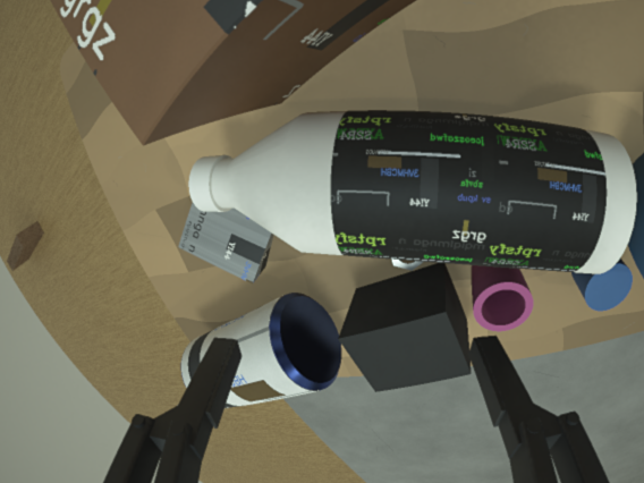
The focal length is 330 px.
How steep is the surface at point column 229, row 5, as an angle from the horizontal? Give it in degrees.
0
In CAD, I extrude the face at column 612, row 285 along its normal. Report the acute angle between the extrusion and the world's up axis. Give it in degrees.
0
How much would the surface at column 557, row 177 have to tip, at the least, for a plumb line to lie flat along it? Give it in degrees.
59
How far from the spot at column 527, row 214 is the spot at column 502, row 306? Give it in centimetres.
8.6
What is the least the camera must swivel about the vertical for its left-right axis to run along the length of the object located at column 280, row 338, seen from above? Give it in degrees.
38
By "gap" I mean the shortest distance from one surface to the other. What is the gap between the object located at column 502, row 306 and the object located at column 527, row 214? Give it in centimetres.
1.1
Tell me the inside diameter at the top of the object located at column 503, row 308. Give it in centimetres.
2.4
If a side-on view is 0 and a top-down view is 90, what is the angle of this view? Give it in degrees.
57
